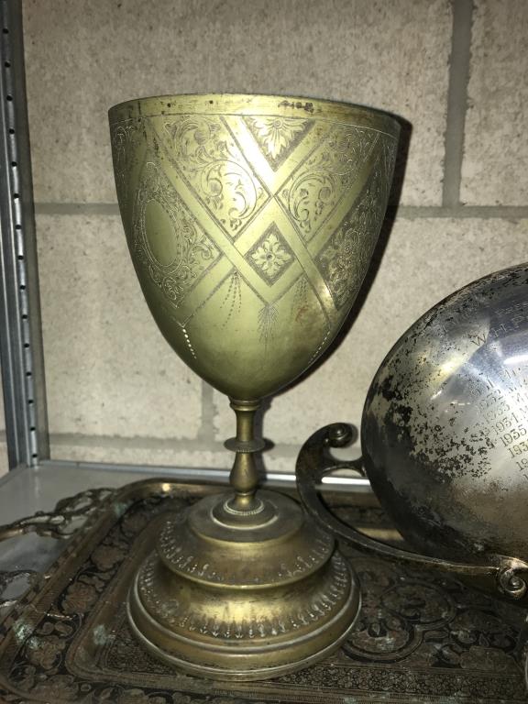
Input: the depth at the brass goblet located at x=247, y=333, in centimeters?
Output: 37.5 centimeters.
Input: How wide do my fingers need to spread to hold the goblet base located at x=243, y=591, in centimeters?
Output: 9.7 centimeters.
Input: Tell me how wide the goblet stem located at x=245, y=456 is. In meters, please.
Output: 0.016 meters.
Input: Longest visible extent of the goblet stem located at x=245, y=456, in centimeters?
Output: 5.1 centimeters.
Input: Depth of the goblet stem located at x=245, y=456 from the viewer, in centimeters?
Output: 43.0 centimeters.
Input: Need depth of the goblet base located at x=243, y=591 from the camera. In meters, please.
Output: 0.395 meters.
